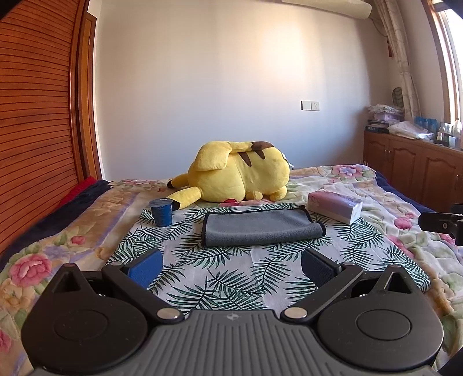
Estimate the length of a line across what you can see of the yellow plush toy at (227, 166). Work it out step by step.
Physical size ≈ 20.8 cm
Endpoints: (225, 141), (230, 198)
Apparent size = √((230 - 225)² + (198 - 141)²) = 57 px
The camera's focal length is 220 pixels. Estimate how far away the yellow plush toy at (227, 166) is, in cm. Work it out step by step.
Distance = focal length · physical size / apparent size = 220 · 20.8 / 57 = 80.3 cm
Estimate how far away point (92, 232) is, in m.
0.524
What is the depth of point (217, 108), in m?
1.627
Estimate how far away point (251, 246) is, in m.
0.466
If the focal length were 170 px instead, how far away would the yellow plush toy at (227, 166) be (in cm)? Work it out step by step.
Distance = focal length · physical size / apparent size = 170 · 20.8 / 57 = 62.0 cm
